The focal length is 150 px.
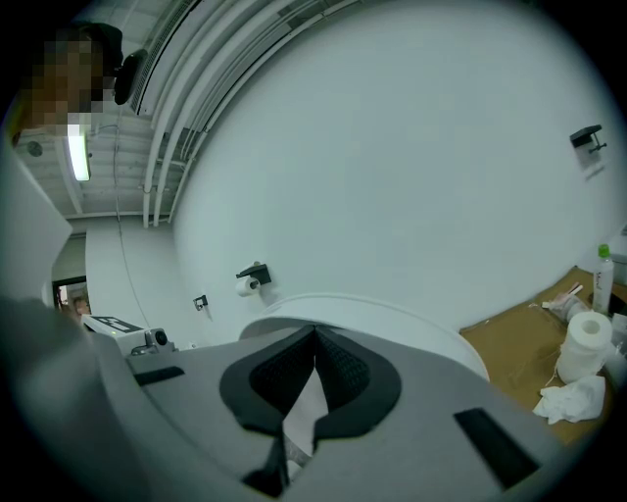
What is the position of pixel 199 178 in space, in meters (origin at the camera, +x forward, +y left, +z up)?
(1.159, 1.152, 0.735)

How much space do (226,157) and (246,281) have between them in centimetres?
90.7

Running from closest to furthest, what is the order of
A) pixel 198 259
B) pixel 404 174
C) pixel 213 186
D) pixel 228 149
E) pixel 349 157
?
pixel 404 174 → pixel 349 157 → pixel 228 149 → pixel 213 186 → pixel 198 259

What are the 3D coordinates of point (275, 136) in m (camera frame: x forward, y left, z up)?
(0.627, 0.201, 0.590)

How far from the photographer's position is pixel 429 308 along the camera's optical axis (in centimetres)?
38.8

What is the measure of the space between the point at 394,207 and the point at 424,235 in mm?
127

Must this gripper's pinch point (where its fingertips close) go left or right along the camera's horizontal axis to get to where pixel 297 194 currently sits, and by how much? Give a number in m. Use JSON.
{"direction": "left", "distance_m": 0.068}

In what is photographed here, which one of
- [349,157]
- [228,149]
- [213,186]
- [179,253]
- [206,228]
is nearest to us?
[349,157]

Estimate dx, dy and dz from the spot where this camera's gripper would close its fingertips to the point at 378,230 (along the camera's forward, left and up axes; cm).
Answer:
(34.7, -21.2, 12.3)

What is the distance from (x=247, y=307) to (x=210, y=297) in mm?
661

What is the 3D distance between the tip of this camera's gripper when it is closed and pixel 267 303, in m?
0.75

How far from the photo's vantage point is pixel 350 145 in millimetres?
461

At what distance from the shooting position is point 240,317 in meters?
0.95

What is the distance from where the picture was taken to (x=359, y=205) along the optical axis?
0.48m

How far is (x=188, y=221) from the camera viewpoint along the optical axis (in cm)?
137.5

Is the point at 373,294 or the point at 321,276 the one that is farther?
the point at 321,276

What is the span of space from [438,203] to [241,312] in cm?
119.8

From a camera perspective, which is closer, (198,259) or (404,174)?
(404,174)

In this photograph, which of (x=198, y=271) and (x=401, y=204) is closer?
(x=401, y=204)

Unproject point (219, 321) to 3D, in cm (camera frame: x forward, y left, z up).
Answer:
(117.4, 89.3, -64.1)

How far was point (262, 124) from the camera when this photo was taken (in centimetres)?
67.0

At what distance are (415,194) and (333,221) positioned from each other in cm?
28.7

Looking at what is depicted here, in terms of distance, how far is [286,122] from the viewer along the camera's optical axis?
22.99 inches

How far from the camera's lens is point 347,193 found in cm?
49.2

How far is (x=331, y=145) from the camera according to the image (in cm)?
49.5

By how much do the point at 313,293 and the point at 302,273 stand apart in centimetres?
9.8

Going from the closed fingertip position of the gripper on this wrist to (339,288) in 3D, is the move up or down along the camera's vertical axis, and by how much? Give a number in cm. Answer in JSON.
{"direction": "down", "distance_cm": 8.3}
